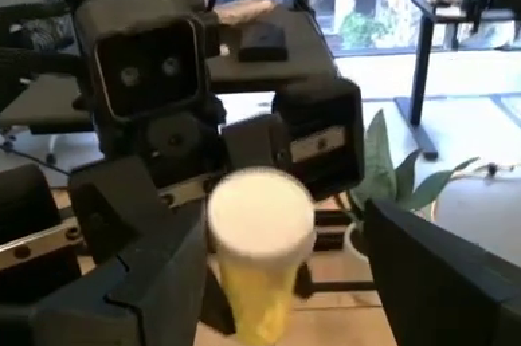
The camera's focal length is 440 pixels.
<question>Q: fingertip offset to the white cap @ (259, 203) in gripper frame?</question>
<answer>left by 0.9 centimeters, up by 0.3 centimeters and forward by 0.1 centimeters</answer>
